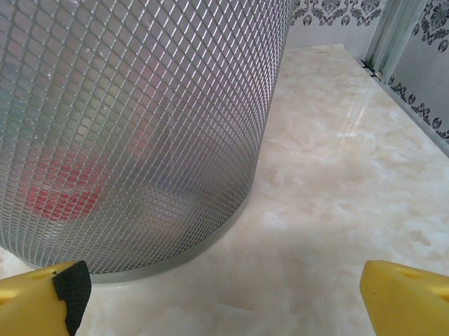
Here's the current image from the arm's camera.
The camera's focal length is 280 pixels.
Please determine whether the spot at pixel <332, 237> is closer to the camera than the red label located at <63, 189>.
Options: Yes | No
No

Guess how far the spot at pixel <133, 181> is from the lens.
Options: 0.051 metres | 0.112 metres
0.112 metres

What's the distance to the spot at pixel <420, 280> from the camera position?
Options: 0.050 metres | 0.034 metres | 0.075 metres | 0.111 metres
0.075 metres

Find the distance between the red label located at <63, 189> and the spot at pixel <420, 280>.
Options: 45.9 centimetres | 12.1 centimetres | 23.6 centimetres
12.1 centimetres

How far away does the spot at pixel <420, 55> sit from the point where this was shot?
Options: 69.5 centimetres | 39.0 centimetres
39.0 centimetres

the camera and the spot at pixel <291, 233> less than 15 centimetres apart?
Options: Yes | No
No

